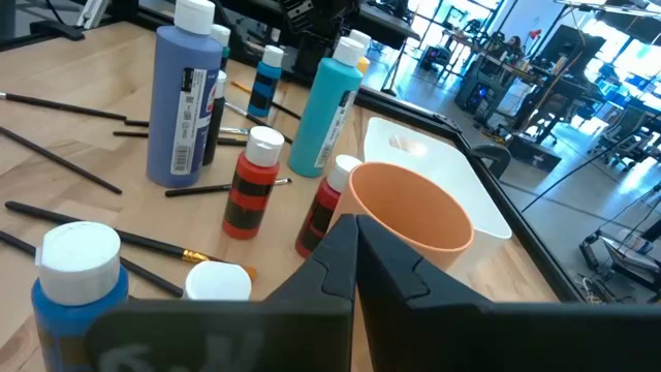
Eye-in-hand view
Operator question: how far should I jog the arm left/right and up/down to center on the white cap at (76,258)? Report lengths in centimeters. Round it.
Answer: left: 11 and down: 1
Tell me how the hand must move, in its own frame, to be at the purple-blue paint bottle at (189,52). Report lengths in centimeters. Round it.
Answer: left: 11, up: 6 and forward: 17
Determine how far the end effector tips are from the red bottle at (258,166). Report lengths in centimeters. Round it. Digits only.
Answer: 17
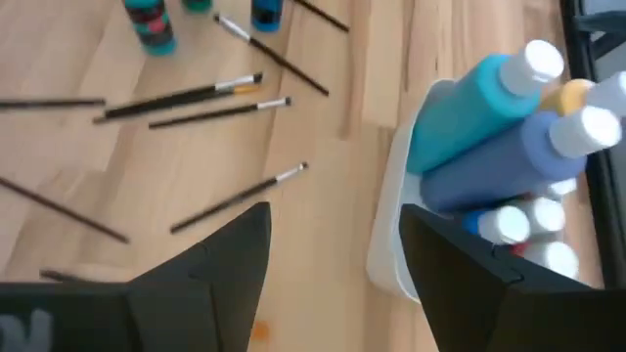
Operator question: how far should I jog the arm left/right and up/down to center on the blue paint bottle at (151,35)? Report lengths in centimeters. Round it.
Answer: left: 16 and up: 8
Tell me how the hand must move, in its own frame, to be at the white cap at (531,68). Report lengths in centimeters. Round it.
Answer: right: 12, up: 5 and forward: 11
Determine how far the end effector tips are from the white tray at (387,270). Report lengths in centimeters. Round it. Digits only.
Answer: 15
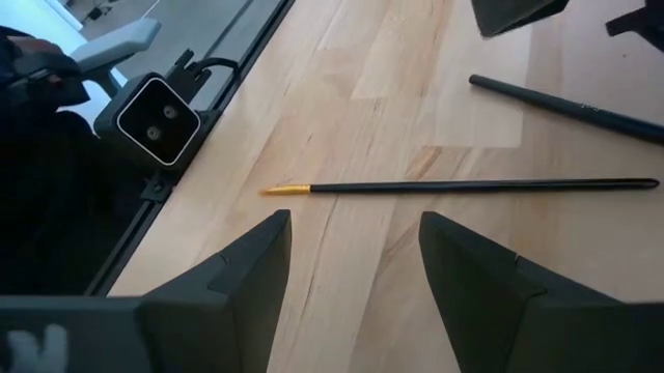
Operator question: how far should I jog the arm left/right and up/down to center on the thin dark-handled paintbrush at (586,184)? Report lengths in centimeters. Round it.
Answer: right: 8 and up: 1
